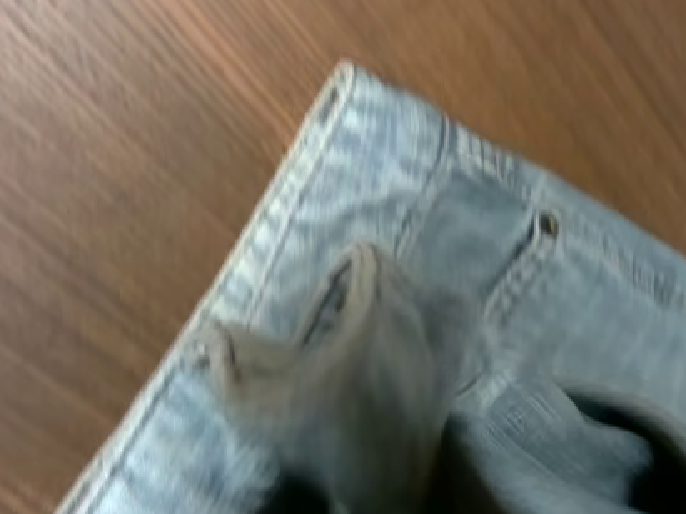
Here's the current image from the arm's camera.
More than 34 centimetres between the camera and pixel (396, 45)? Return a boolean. false
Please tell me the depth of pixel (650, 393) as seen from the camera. From where the picture was taken, pixel (650, 393) is about 23.3 centimetres away.
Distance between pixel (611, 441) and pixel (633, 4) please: The Euclidean distance from pixel (611, 441) to pixel (633, 4) measures 18.8 centimetres.
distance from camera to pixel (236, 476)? The range from the camera to pixel (236, 476) is 18.0 centimetres.
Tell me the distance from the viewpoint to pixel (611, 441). The z-distance from the camera to pixel (611, 441) is 22.8 centimetres.
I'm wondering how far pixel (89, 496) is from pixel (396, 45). Pixel (396, 45) and pixel (89, 496) are 17.6 centimetres apart.
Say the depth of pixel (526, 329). The depth at pixel (526, 329) is 20.9 centimetres.
